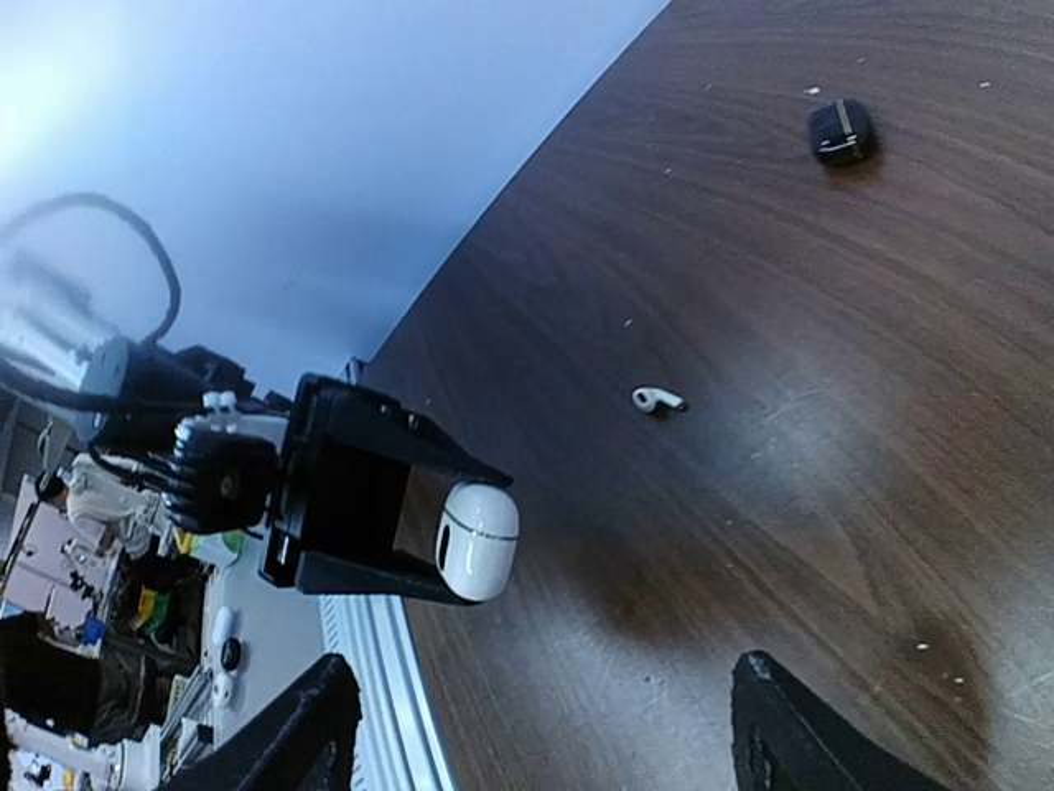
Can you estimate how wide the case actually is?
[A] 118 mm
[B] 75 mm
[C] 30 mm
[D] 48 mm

[C]

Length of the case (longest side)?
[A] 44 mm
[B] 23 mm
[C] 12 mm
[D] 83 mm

[A]

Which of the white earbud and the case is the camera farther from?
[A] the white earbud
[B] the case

[A]

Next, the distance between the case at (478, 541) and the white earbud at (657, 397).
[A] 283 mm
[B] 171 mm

[B]

